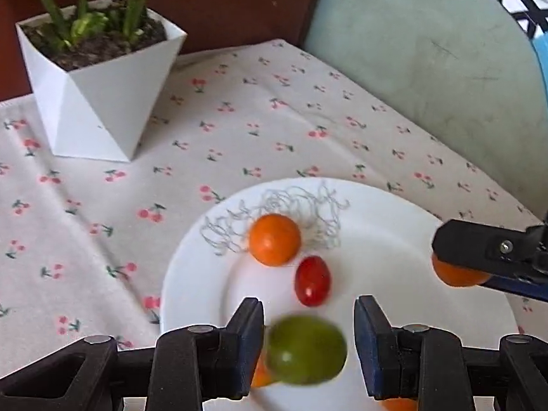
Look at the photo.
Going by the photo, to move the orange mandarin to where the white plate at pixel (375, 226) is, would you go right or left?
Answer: right
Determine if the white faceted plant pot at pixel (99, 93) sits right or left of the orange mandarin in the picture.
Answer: left
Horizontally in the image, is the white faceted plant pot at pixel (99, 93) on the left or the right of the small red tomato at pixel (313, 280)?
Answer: left
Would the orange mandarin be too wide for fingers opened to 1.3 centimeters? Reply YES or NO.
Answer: YES
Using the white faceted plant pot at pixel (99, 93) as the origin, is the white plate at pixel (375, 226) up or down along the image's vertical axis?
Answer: down
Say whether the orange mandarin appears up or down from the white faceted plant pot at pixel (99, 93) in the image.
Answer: down
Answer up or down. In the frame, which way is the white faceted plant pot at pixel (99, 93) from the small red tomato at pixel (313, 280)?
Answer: up
